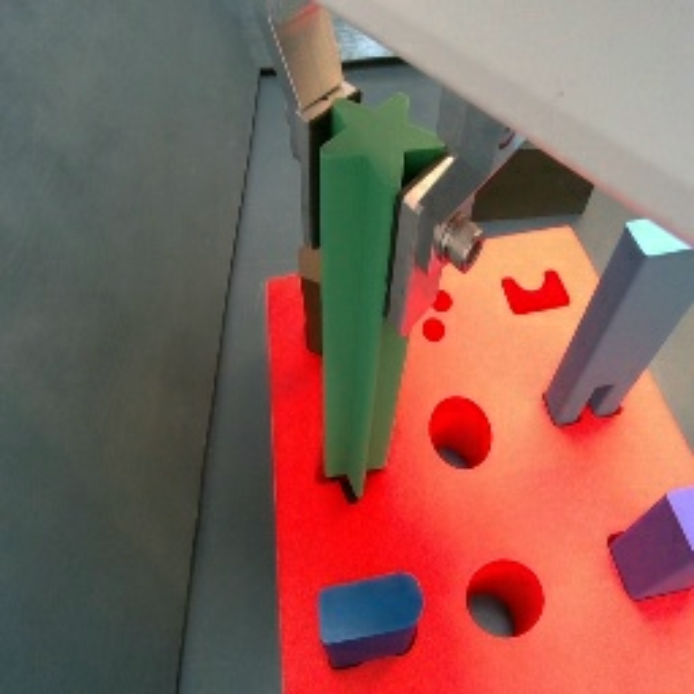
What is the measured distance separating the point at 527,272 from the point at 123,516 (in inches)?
11.16

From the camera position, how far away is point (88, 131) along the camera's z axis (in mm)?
307

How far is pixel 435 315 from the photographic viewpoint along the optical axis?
28.2cm

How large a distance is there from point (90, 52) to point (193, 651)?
1.116ft

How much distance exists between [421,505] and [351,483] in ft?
0.131

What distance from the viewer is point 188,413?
11.55 inches

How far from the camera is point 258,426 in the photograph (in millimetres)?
308

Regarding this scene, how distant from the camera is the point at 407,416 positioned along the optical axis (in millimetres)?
251

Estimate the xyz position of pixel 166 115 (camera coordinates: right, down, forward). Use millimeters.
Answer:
(-153, -157, 375)

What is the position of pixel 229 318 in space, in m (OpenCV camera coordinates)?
(-0.092, -0.020, 0.356)

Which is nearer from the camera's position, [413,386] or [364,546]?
[364,546]

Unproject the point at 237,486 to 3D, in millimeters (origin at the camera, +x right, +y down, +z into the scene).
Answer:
(-69, 70, 289)

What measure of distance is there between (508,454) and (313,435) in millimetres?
110

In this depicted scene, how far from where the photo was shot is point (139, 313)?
29.0cm

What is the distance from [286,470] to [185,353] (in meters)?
0.117

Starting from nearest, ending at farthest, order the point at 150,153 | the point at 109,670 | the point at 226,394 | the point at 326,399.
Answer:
the point at 326,399, the point at 109,670, the point at 226,394, the point at 150,153

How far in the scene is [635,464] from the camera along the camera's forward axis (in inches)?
9.04

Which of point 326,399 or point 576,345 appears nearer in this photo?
point 326,399

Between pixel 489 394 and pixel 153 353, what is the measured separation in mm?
220

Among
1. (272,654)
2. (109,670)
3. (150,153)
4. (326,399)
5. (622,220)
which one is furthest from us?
(622,220)

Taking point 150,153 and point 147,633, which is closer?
point 147,633

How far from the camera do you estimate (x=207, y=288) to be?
345mm

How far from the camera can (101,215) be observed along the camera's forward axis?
293 millimetres
